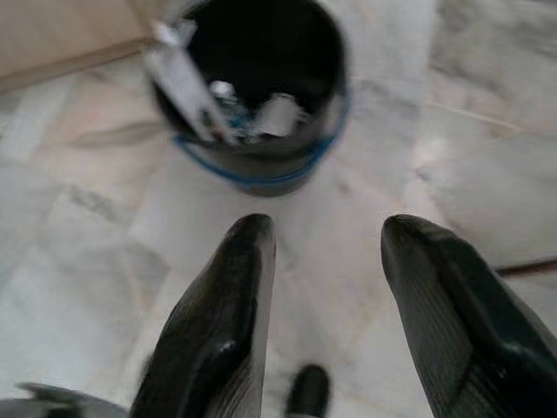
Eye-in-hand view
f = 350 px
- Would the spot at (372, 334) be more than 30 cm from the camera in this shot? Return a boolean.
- True
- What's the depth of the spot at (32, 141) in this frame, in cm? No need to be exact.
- The camera is 85 cm from the spot at (32, 141).
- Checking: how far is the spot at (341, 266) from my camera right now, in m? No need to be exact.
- That's 0.68 m.
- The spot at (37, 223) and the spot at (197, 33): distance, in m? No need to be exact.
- They're about 0.57 m apart.
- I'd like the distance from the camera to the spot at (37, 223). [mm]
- The spot at (37, 223) sits about 786 mm away.
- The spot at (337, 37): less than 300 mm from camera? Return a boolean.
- False
